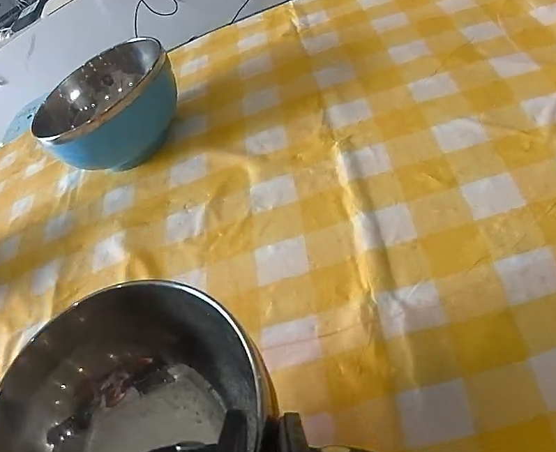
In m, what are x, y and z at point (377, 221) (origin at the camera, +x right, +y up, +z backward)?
(0.054, 0.003, -0.282)

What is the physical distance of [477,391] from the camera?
20.2 centimetres

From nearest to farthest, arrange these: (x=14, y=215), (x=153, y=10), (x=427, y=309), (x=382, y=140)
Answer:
(x=427, y=309)
(x=382, y=140)
(x=14, y=215)
(x=153, y=10)

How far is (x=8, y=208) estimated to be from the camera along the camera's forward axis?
0.460 meters

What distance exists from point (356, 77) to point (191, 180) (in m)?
0.143

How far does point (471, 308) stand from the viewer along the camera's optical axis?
228mm

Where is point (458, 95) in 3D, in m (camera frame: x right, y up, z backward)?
(0.118, 0.089, -0.326)

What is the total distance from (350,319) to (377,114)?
155 millimetres

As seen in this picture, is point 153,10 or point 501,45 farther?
point 153,10

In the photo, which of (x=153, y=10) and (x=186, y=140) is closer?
(x=186, y=140)

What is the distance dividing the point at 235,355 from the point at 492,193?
177 mm

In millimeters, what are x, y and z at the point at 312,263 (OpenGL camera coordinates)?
(19, -20, -280)

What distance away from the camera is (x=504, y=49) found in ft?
1.127

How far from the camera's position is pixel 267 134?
370 millimetres

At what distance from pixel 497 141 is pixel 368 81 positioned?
116mm

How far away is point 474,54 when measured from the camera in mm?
349

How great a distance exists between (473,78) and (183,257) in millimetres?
227

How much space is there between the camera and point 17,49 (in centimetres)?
140.4

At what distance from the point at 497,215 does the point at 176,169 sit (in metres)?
0.230

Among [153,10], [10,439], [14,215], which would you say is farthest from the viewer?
[153,10]

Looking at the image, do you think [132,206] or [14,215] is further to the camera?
[14,215]

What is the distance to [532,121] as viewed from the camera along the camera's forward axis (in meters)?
0.289

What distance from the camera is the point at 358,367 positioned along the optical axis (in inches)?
9.06
